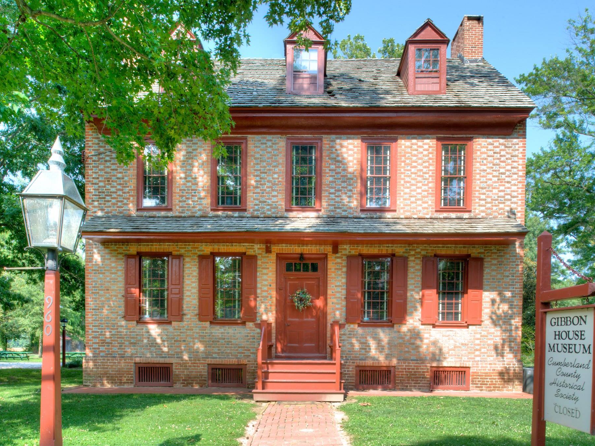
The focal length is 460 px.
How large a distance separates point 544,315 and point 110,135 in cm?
1128

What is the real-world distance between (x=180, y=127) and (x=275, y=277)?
484 cm

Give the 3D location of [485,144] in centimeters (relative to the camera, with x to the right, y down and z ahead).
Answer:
(495, -205, 1201)

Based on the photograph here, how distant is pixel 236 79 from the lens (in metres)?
13.6

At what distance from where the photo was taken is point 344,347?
1186cm

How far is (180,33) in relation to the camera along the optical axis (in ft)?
26.9

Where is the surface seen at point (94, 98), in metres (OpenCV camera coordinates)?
(-4.05, -2.49, 9.28)

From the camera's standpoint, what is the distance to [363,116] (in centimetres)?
1195

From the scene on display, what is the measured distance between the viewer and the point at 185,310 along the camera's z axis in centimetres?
1213

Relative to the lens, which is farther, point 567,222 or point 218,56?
point 567,222

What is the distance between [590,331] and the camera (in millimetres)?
3704

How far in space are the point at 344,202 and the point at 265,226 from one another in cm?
220

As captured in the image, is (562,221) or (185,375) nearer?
(185,375)

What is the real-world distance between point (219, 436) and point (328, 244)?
5.79 metres

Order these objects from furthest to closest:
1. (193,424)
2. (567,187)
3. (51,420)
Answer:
(567,187), (193,424), (51,420)

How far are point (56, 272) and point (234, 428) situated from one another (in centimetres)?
490

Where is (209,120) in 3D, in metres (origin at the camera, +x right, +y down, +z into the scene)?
(-1.66, -1.95, 8.77)

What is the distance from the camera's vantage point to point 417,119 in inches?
472

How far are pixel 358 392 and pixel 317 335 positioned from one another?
5.67 feet

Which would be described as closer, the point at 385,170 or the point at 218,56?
the point at 218,56

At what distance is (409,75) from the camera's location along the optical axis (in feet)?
41.9

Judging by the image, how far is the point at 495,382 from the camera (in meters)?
11.7

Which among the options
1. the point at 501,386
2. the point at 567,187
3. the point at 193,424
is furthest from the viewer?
the point at 567,187
